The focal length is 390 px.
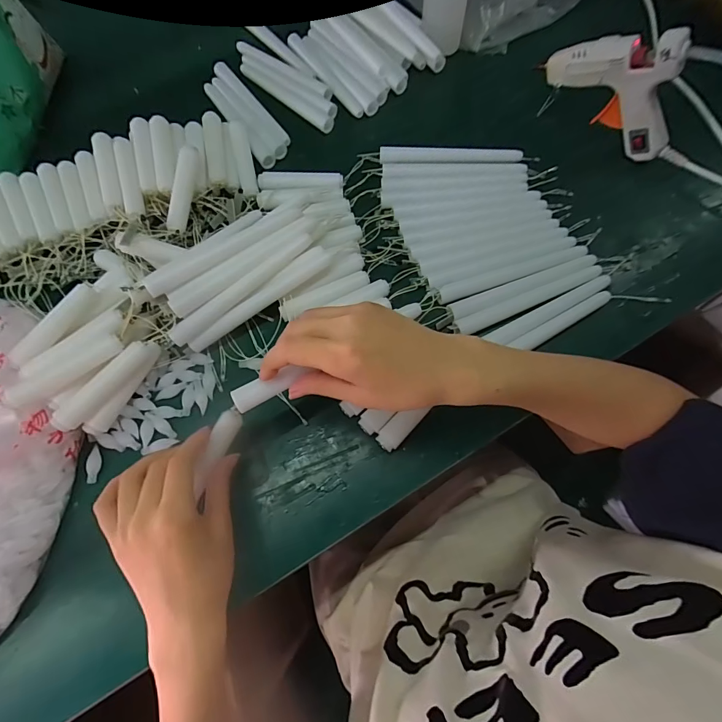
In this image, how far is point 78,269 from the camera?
15.43 inches

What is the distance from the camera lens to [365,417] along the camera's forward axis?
1.084 ft

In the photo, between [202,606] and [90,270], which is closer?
[202,606]

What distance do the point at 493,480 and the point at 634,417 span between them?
308 mm

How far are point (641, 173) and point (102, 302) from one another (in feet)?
1.753

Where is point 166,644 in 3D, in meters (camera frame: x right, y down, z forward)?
(-0.124, 0.182, 0.252)

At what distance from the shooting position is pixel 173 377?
361 mm

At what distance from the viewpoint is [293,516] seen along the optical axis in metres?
0.321

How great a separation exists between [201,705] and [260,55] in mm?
634

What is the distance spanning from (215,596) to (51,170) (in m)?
0.444

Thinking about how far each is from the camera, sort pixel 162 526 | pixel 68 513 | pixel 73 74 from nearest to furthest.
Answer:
1. pixel 162 526
2. pixel 68 513
3. pixel 73 74

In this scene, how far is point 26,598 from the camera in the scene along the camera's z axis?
31.1 cm

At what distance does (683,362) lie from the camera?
2.884 feet

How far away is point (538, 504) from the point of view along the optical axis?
49.7 cm

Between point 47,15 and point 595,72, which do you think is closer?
point 595,72

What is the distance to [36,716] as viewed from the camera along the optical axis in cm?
28.9

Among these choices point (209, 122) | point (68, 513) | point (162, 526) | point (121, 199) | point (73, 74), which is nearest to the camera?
point (162, 526)

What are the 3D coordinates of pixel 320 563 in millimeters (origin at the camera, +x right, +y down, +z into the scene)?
(-59, 292, 567)

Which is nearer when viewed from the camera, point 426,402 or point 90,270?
point 426,402

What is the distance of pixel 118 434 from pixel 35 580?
12.6 cm

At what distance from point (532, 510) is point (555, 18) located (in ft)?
1.962

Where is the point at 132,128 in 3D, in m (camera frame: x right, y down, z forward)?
(-0.231, -0.236, 0.398)

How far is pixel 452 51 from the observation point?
0.460m
